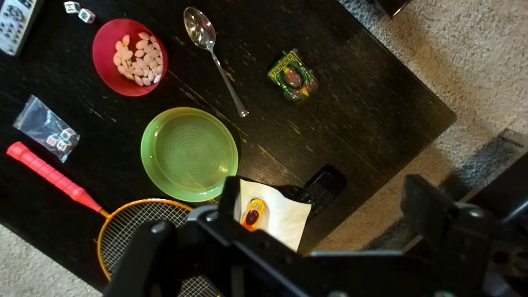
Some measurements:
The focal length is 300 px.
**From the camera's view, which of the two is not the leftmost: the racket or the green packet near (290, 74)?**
the green packet

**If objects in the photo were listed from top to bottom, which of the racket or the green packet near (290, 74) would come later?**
the racket

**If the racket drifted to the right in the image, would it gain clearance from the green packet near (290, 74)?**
no

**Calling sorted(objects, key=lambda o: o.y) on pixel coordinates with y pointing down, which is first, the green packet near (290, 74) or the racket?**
the green packet

